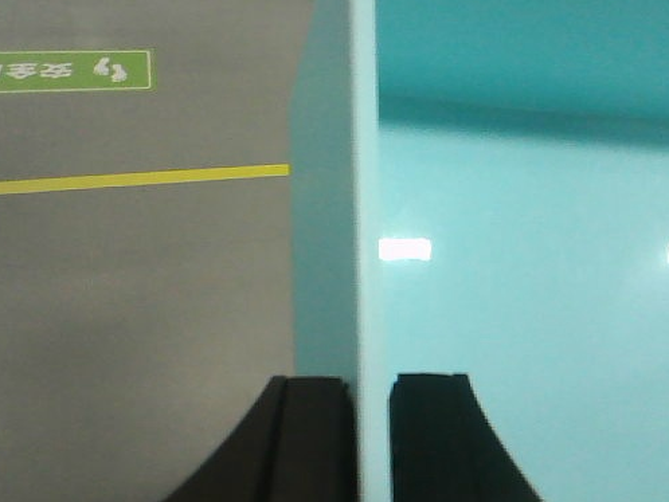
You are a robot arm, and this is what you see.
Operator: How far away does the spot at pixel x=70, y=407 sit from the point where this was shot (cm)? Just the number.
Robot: 131.2
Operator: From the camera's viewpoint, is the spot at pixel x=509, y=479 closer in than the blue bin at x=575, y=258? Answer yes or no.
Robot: Yes
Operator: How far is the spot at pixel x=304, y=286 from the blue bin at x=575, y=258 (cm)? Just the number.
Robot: 10.5
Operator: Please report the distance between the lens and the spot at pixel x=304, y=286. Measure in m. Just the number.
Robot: 0.184
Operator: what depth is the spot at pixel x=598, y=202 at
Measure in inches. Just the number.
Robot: 9.4
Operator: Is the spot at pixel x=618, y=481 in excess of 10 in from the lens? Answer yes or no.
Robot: No
